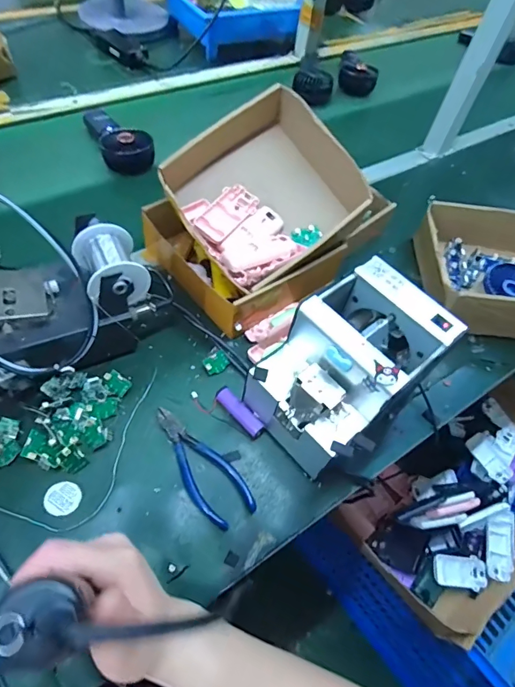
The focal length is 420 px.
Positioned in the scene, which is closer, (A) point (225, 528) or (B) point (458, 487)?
(A) point (225, 528)

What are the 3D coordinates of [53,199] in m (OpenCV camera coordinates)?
(-0.323, -0.226, 0.685)

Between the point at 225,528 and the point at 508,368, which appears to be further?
the point at 508,368

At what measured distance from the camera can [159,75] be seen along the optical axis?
0.922 metres

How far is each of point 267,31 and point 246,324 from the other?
2.796ft

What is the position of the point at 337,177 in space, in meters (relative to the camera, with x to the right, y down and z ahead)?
(0.106, -0.217, 0.576)

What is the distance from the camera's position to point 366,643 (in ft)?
3.187

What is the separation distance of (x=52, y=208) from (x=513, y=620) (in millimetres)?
1022

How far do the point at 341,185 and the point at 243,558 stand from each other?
471mm

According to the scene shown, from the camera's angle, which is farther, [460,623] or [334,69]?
[334,69]

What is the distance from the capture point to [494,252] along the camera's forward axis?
700 mm

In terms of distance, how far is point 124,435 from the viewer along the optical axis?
46.6 cm

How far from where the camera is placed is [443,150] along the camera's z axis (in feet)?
2.822

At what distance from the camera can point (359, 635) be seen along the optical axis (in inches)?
38.73

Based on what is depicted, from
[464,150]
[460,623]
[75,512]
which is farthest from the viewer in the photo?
[464,150]

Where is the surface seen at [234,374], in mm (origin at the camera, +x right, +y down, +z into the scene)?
(-29, 40, 531)

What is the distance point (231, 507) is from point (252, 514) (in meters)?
0.023

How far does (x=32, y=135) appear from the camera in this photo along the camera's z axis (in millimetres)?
773

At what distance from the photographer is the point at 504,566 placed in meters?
0.706

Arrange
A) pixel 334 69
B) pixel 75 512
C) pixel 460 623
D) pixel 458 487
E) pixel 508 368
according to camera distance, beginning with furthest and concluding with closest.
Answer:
pixel 334 69, pixel 458 487, pixel 460 623, pixel 508 368, pixel 75 512

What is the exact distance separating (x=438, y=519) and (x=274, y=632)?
20.87 inches

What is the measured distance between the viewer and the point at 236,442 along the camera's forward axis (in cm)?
48.0

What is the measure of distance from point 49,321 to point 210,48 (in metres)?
0.809
